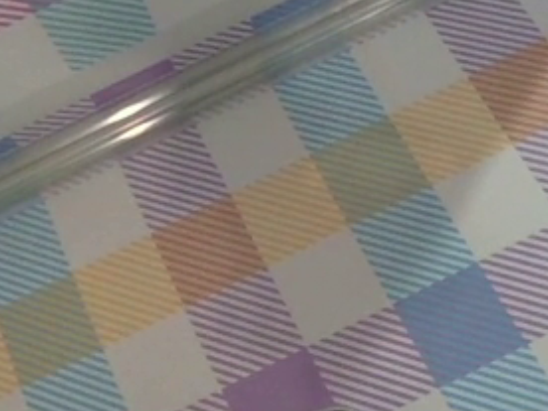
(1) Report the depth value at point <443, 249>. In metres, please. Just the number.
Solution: 0.731
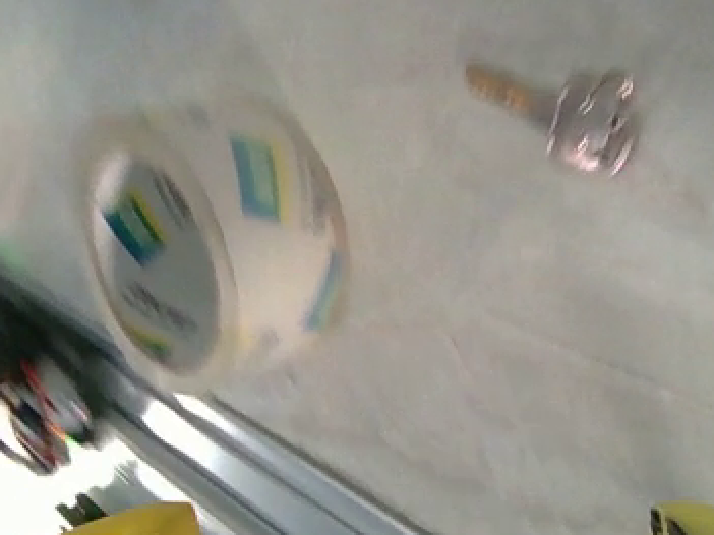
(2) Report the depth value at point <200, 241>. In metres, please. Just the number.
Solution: 0.251
